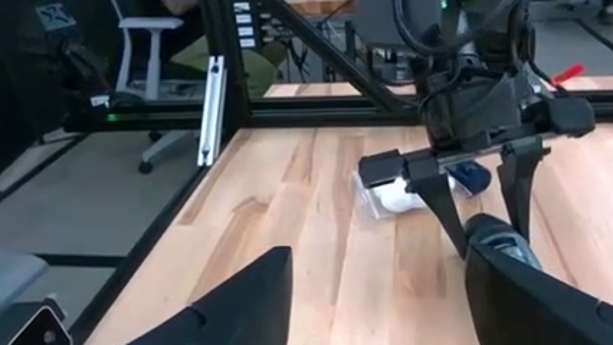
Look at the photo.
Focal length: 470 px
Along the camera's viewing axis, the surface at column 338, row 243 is 43.3 cm out.
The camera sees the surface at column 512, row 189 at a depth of 35.6 cm.
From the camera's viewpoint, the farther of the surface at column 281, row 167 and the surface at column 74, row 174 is the surface at column 74, row 174.
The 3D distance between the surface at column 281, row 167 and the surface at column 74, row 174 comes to 224.3 cm.
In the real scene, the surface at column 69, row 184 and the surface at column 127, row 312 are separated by 226.2 cm, point to point.
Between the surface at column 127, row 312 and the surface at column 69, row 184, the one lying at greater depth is the surface at column 69, row 184.
